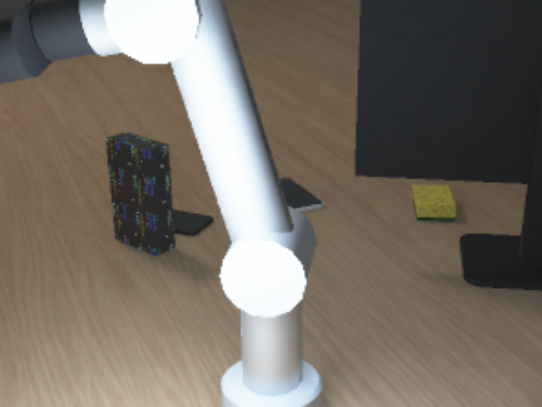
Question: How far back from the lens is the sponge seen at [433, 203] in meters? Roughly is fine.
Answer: About 1.4 meters

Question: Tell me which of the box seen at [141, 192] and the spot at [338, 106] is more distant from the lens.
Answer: The spot at [338, 106]

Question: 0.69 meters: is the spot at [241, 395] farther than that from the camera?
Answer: Yes

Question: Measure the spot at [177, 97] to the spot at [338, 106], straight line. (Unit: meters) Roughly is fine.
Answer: About 0.4 meters

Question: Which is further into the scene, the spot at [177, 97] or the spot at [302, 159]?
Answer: The spot at [177, 97]

